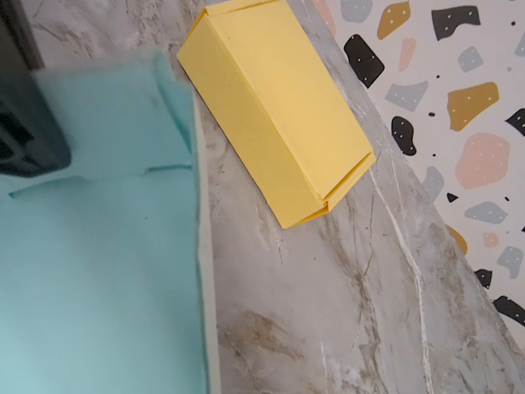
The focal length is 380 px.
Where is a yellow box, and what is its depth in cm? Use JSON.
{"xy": [253, 66], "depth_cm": 26.4}
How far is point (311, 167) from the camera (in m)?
0.269
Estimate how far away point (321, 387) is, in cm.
27.0
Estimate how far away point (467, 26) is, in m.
0.393
